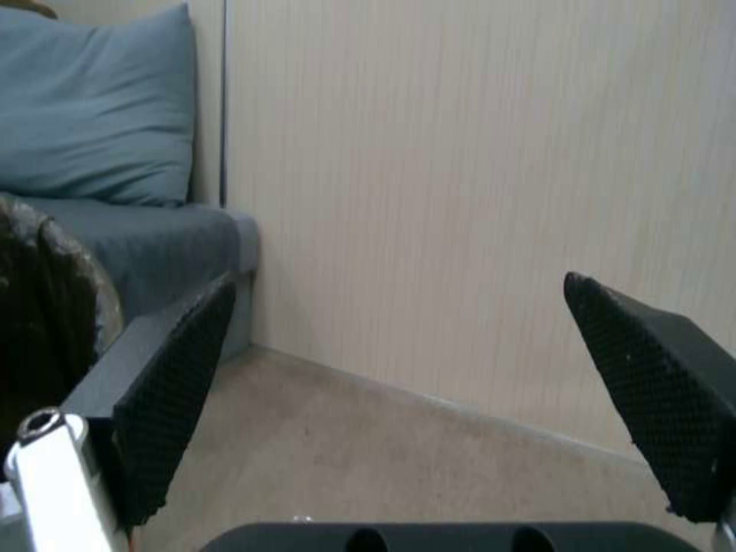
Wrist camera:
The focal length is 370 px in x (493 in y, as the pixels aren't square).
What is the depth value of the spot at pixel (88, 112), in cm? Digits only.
89.3
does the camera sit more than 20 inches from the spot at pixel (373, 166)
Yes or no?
Yes.
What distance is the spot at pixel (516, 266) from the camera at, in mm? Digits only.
838
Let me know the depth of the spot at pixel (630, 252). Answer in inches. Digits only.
29.7
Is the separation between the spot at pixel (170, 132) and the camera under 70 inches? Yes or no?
Yes.
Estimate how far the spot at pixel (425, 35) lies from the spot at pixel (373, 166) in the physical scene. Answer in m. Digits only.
0.245
